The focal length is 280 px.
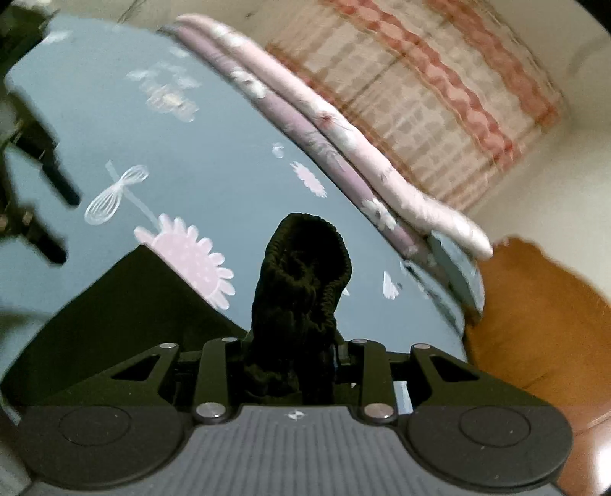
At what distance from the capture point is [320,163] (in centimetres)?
106.1

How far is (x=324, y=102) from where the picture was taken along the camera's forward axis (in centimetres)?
105.6

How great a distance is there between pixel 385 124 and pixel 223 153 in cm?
214.8

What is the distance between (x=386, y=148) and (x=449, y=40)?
1315mm

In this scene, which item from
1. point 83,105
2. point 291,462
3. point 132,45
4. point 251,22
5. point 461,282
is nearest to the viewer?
point 291,462

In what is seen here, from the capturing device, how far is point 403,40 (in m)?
1.843

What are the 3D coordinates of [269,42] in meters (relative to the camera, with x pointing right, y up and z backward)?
(-0.307, 2.223, -2.225)

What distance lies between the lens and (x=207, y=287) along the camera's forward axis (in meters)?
0.330

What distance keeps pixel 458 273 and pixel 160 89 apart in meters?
1.214

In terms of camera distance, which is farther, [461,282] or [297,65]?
[297,65]

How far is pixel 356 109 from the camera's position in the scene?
2266mm

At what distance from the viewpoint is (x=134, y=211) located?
12.22 inches

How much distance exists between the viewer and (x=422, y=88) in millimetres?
1991

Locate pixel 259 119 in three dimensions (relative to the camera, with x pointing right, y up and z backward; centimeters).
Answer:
(-15.3, 54.6, -97.9)

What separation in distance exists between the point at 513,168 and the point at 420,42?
144.9 cm

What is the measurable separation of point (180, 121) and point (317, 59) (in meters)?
2.333

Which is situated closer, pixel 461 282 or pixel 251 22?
pixel 461 282

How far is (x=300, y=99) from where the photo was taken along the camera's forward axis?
1.025 m

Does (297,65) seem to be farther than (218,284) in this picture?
Yes

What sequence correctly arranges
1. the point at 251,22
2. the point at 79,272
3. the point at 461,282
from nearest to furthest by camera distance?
1. the point at 79,272
2. the point at 461,282
3. the point at 251,22

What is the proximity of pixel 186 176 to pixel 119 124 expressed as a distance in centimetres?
17.2

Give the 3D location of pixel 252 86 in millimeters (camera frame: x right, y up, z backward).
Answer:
(-196, 744, -1019)

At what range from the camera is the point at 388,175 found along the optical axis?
1039mm
